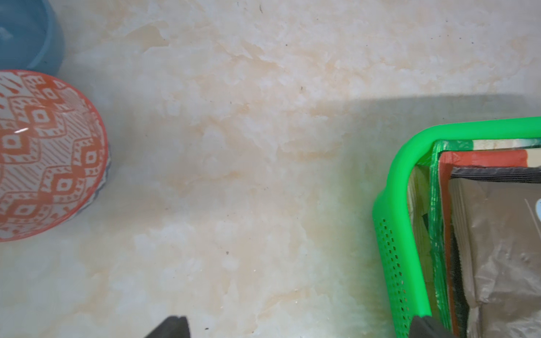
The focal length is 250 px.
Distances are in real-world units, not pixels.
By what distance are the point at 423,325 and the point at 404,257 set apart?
0.350 ft

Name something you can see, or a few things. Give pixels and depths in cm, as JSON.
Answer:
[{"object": "red bowl", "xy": [16, 156], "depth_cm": 21.5}]

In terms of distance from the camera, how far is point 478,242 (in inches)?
6.77

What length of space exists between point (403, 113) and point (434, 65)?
93 mm

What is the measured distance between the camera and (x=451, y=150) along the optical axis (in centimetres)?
20.0

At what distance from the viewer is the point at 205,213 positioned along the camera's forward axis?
24.5 centimetres

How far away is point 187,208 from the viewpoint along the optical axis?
9.58 inches

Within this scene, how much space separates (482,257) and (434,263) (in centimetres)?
3.8

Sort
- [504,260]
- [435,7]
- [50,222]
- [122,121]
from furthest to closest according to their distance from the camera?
[435,7], [122,121], [50,222], [504,260]

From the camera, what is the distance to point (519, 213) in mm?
174

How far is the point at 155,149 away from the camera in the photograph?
252mm

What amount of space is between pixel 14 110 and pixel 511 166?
417mm

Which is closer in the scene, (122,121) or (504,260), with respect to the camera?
(504,260)

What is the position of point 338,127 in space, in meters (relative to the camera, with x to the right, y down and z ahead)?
(0.082, -0.045, 0.287)

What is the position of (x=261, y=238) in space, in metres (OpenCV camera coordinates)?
(-0.008, 0.067, 0.247)

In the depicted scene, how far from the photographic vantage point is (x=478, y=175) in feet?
0.652

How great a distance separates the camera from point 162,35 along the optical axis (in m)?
0.280
